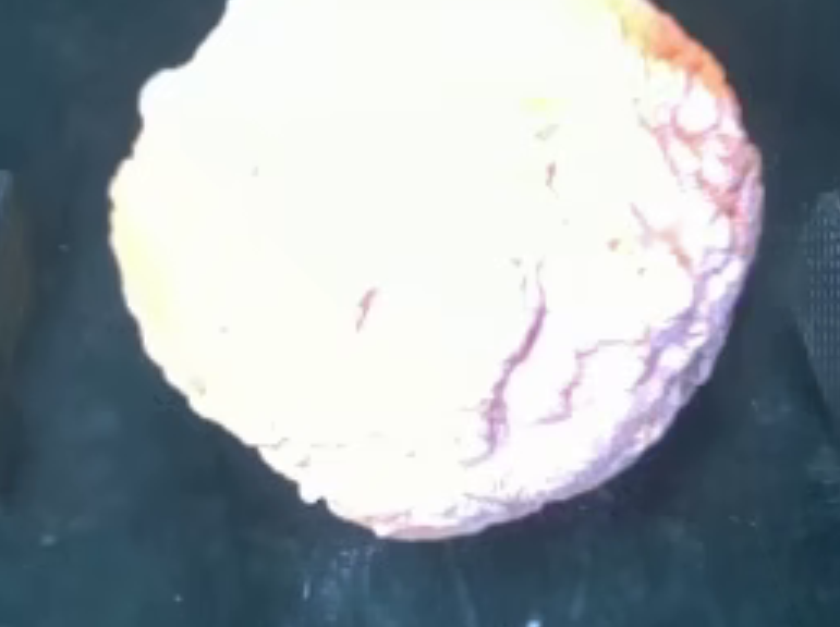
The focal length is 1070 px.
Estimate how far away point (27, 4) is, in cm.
16.1
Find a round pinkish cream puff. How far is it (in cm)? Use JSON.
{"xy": [433, 240], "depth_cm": 10.5}
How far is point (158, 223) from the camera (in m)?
0.12
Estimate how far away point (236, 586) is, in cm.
16.7
